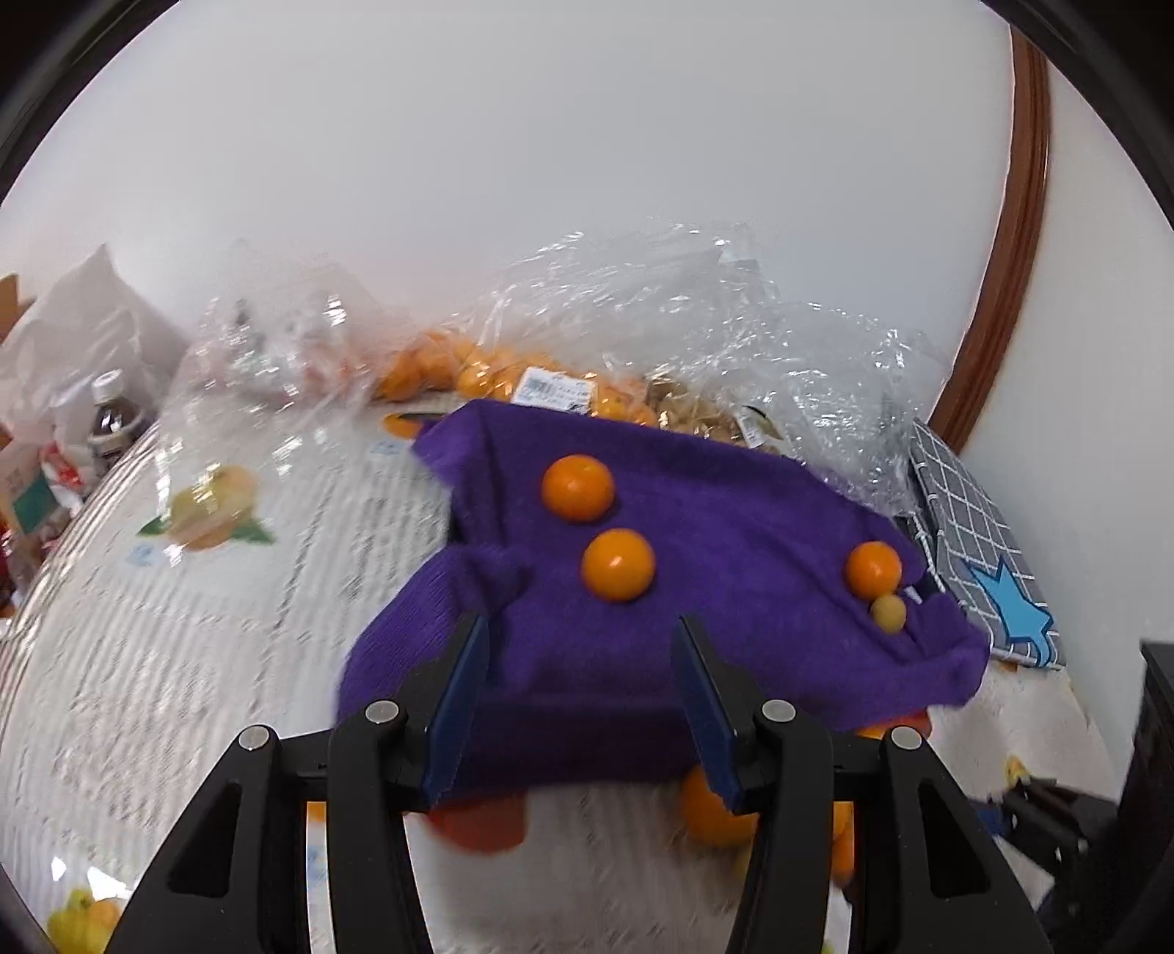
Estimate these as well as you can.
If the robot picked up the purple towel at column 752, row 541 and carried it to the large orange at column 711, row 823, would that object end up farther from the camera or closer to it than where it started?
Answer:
Closer.
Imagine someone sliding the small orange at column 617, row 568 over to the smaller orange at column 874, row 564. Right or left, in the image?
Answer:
Right.
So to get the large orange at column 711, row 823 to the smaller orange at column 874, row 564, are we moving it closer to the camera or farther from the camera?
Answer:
Farther.
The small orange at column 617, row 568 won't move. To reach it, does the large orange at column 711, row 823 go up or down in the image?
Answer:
Up.
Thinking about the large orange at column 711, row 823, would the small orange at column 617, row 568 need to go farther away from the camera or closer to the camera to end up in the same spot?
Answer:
Closer.
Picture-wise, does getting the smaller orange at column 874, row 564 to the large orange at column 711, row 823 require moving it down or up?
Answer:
Down.
